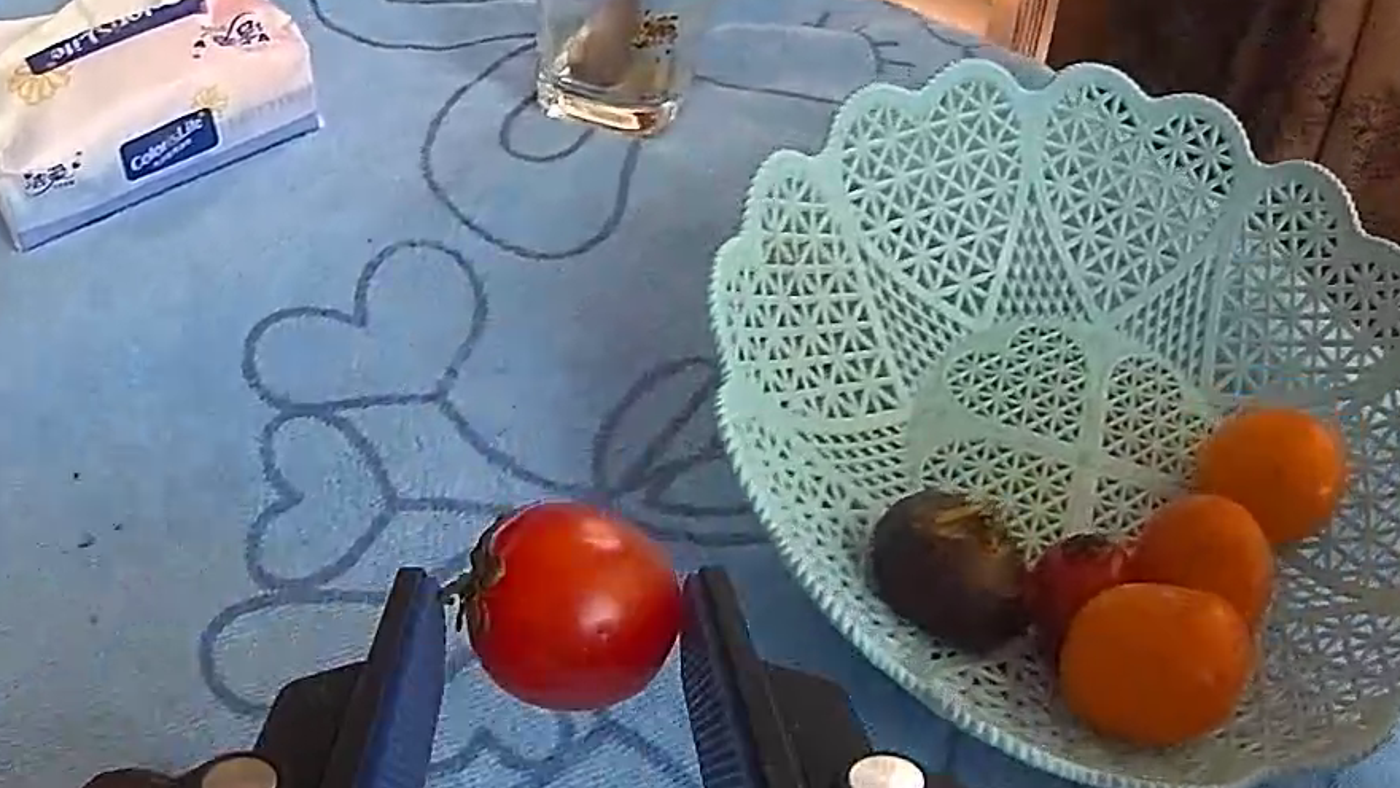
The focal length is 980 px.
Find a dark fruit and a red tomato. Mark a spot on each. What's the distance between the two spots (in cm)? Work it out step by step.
Dark fruit: at (948, 570), depth ≈ 19.2 cm
Red tomato: at (571, 604), depth ≈ 11.0 cm
Difference across the image ≈ 8.3 cm
Depth difference = 19.2 − 11.0 = 8.2 cm
Distance = √(difference across the image² + depth difference²) = √(8.3² + 8.2²) = 11.7 cm
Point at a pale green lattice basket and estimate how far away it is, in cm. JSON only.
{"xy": [1050, 185], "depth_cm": 27.3}
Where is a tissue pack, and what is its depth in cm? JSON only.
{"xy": [142, 89], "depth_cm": 31.1}
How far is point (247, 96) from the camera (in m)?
0.334
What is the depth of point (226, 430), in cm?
25.5
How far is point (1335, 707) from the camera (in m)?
0.151
